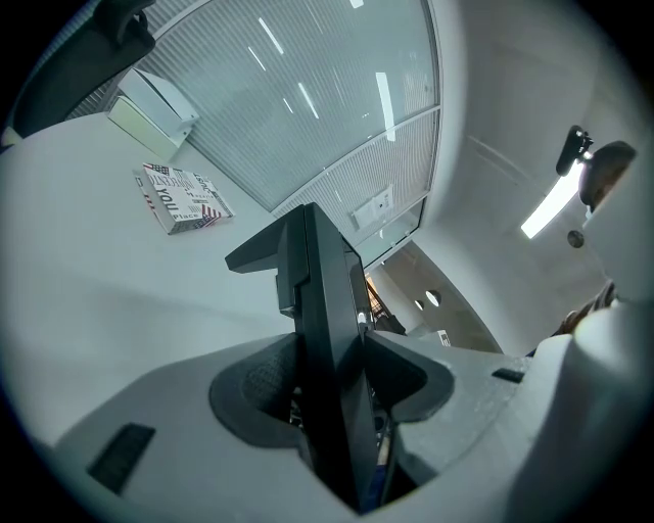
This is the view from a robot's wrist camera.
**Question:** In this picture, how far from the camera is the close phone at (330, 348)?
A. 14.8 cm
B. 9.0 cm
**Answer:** B. 9.0 cm

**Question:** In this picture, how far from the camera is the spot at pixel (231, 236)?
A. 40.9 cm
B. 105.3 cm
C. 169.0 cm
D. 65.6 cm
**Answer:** A. 40.9 cm

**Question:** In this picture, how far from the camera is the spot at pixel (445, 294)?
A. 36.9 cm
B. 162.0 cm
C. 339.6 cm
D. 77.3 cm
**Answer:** C. 339.6 cm

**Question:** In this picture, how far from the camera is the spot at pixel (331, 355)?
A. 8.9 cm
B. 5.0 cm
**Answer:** A. 8.9 cm

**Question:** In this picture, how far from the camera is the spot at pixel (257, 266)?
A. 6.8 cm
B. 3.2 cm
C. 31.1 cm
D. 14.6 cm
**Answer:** D. 14.6 cm

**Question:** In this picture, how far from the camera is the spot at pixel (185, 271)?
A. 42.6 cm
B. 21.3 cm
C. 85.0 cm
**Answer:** B. 21.3 cm

